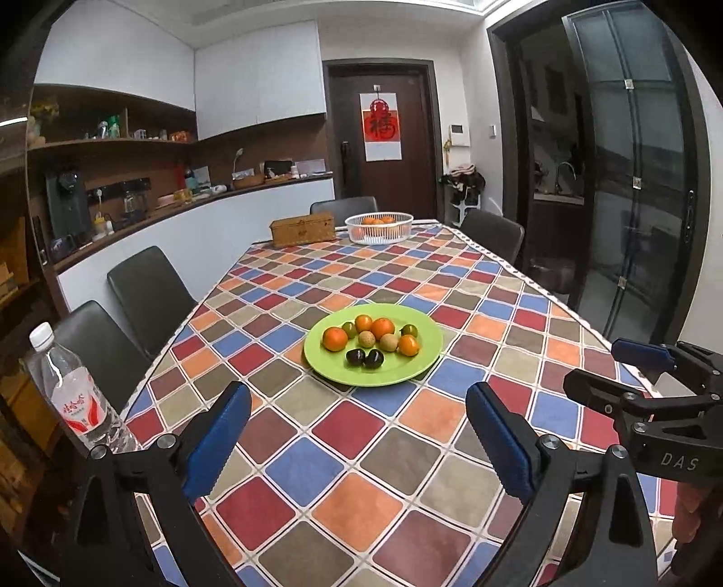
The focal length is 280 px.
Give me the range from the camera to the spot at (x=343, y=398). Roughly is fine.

36 cm

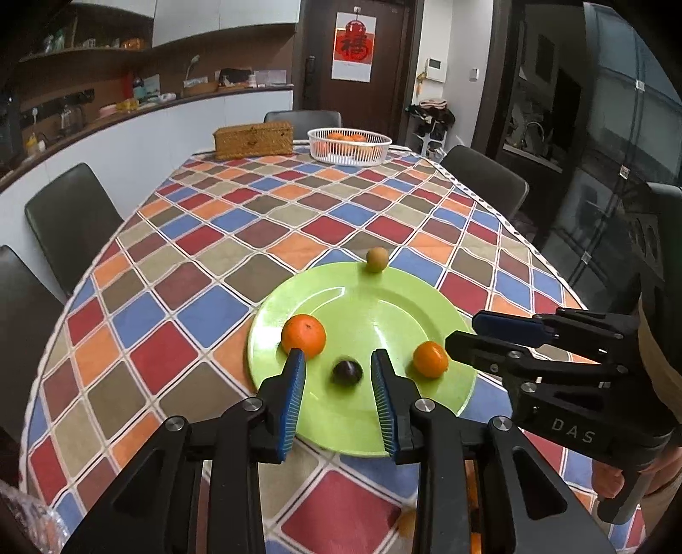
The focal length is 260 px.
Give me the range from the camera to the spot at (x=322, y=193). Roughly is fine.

52 cm

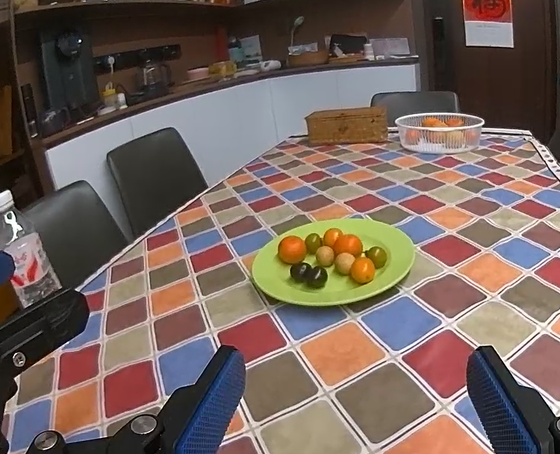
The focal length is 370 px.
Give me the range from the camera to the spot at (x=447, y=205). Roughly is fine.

61 cm

